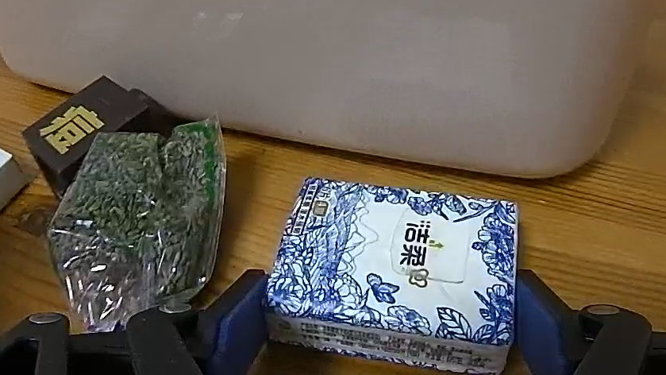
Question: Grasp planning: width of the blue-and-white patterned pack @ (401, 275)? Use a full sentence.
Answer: For the blue-and-white patterned pack @ (401, 275), the width is 5.5 centimetres.

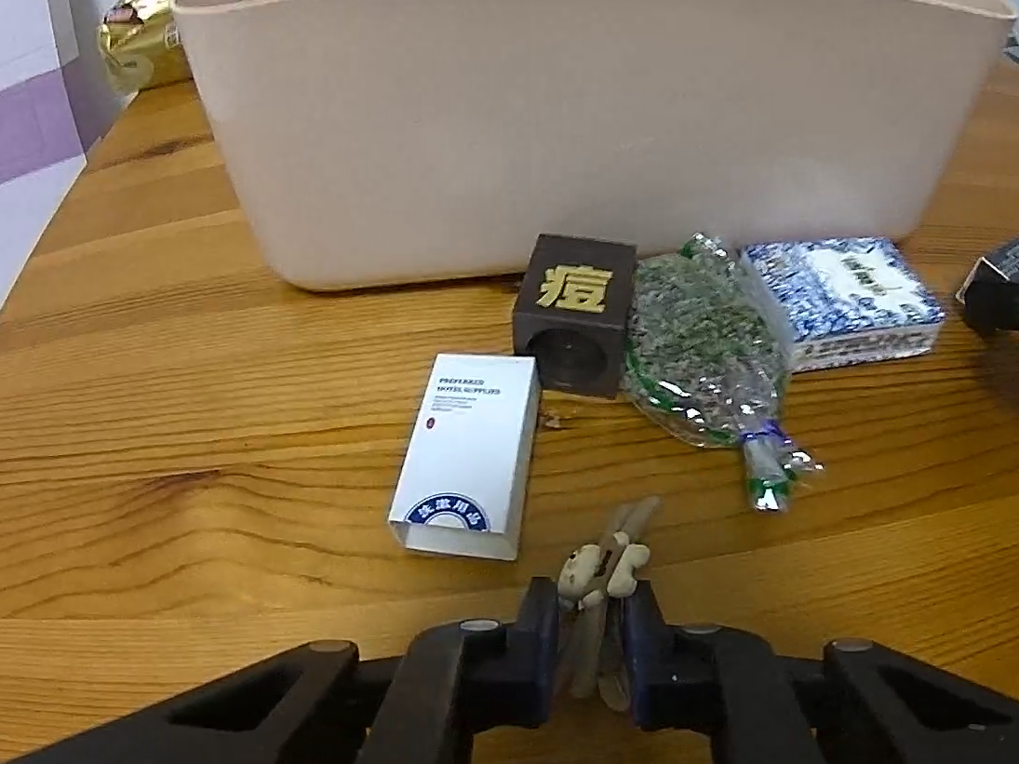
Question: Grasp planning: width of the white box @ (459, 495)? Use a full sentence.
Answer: For the white box @ (459, 495), the width is 3.3 centimetres.

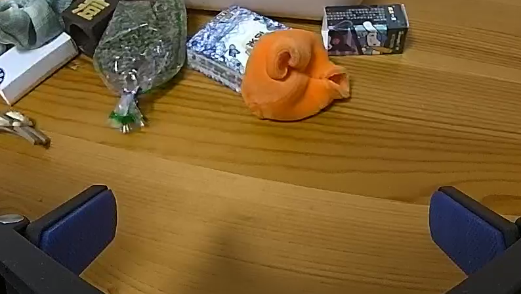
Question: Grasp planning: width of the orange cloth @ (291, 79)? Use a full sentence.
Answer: For the orange cloth @ (291, 79), the width is 5.0 centimetres.

